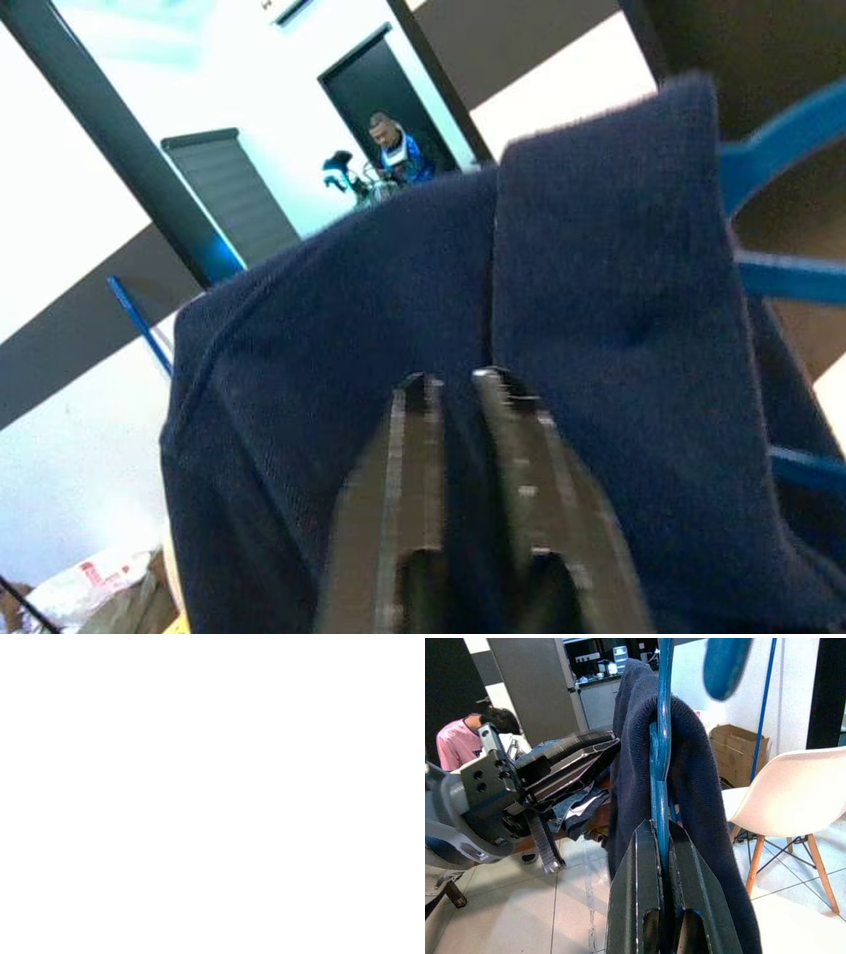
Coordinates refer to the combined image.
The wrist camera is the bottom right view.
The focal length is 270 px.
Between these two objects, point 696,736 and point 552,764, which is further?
point 552,764

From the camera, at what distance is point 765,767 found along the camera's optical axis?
0.744m

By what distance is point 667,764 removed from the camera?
9.6cm

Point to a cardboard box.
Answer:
[734, 750]

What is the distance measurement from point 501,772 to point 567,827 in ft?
1.773

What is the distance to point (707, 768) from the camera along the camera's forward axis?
11.0 cm

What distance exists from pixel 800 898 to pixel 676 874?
4.044 ft

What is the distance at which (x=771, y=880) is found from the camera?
113.6cm

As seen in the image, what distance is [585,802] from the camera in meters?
0.732

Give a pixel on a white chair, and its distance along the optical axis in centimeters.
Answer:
(780, 803), 79.8 centimeters

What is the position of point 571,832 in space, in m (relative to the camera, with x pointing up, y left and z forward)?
(-0.101, 0.165, 0.683)

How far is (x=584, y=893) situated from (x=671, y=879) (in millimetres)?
1282

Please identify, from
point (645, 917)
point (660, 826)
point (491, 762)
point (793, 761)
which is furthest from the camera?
point (793, 761)

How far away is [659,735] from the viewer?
0.306 feet

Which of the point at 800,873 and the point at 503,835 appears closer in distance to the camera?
the point at 503,835

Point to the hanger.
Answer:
(660, 736)

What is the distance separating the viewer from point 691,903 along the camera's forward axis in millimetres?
66

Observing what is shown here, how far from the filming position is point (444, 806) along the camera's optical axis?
0.149 m

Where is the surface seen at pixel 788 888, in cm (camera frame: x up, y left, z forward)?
(-39.8, -63.5, 109.2)
